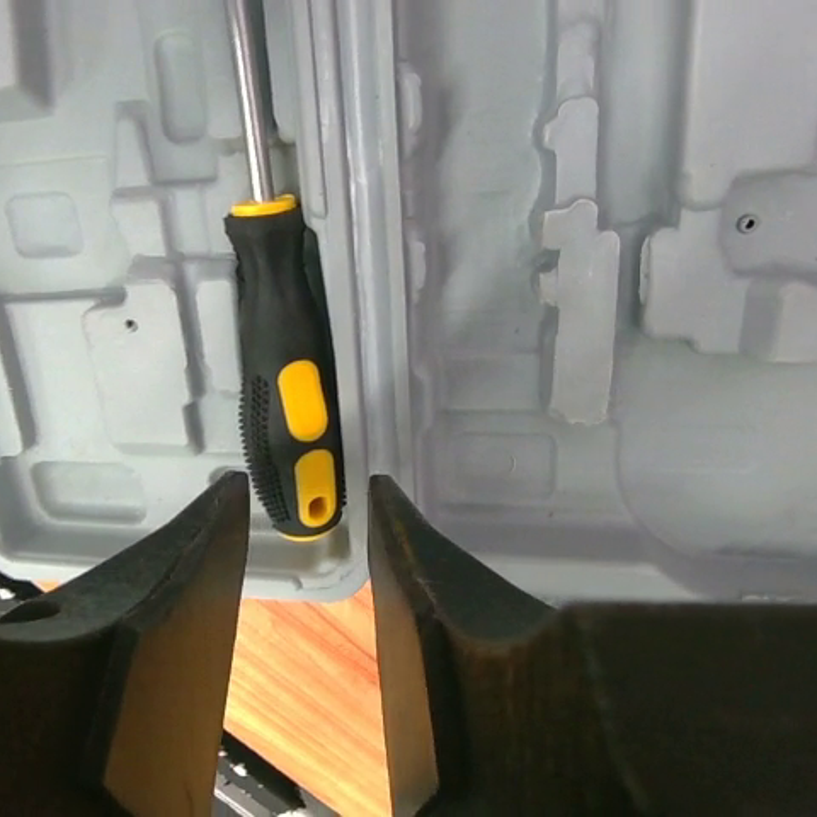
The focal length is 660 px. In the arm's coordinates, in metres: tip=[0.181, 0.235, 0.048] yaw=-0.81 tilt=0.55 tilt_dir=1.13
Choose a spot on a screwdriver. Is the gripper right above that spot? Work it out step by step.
Screwdriver: pixel (290, 417)
Spot straight below the gripper: (314, 476)
Error right in the image ≈ -0.005 m
Error up in the image ≈ 0.015 m
Image right, in the arm's axes = (cos(yaw), sin(yaw)) = (cos(-0.81), sin(-0.81)) = (0.689, -0.724)
Image up, in the arm's axes = (-sin(yaw), cos(yaw)) = (0.724, 0.689)
Move = error right × image right + error up × image up = -0.005 × (0.689, -0.724) + 0.015 × (0.724, 0.689) = (0.007, 0.014) m
New position = tip + move = (0.181, 0.235) + (0.007, 0.014) = (0.188, 0.249) m
Length of the move = √(0.007² + 0.014²) = 0.016 m
Lined up (within 0.02 m)? 0.016 < 0.02, so yes
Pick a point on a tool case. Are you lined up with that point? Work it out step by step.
Tool case: pixel (596, 217)
Spot straight below the gripper: (314, 476)
Error right in the image ≈ 0.057 m
Error up in the image ≈ 0.059 m
Image right, in the arm's axes = (cos(yaw), sin(yaw)) = (cos(-0.81), sin(-0.81)) = (0.689, -0.724)
Image up, in the arm's axes = (-sin(yaw), cos(yaw)) = (0.724, 0.689)
Move = error right × image right + error up × image up = 0.057 × (0.689, -0.724) + 0.059 × (0.724, 0.689) = (0.082, -0.001) m
New position = tip + move = (0.181, 0.235) + (0.082, -0.001) = (0.263, 0.234) m
Length of the move = √(0.082² + (-0.001)²) = 0.082 m
Lined up (within 0.02 m)? 0.082 ≥ 0.02, so no
